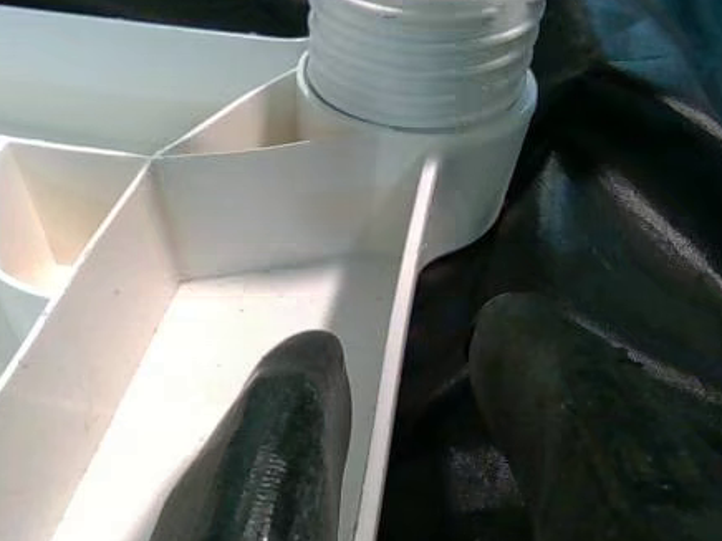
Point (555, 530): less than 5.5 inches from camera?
yes

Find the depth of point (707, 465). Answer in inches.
2.5 inches

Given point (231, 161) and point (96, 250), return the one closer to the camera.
point (96, 250)

